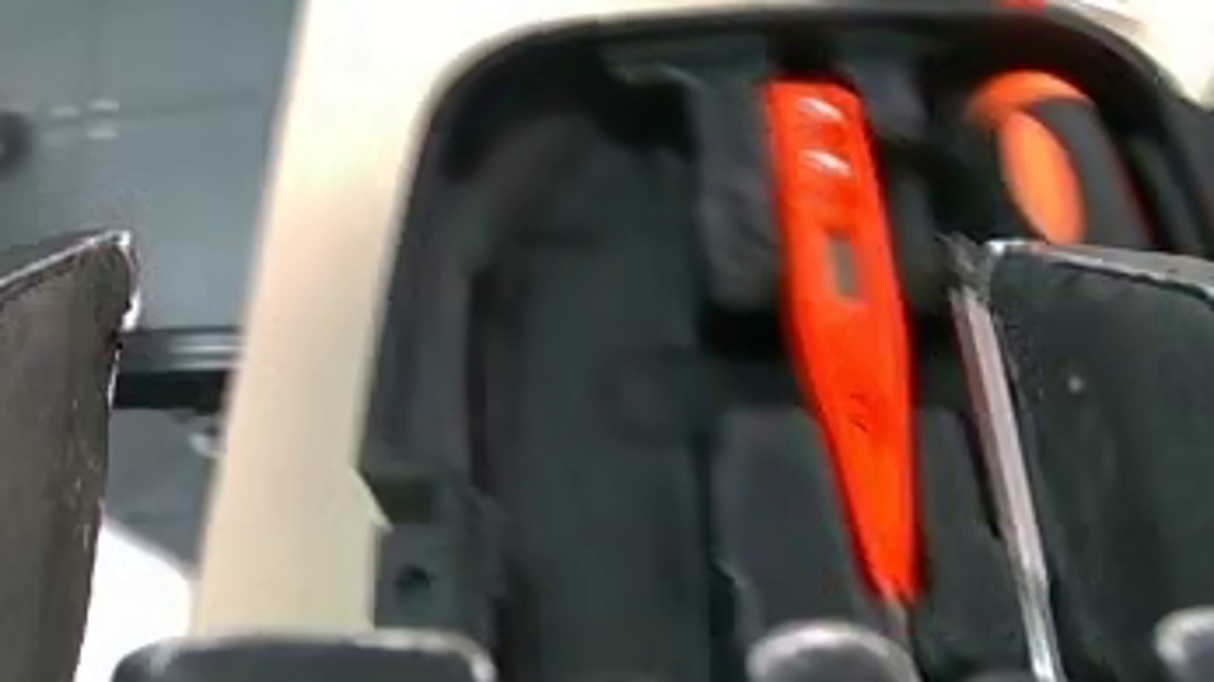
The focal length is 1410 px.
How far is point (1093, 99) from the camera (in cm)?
26.4
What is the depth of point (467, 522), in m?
0.209
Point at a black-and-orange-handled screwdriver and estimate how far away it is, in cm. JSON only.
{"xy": [1033, 148], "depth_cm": 25.2}
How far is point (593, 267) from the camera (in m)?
0.266
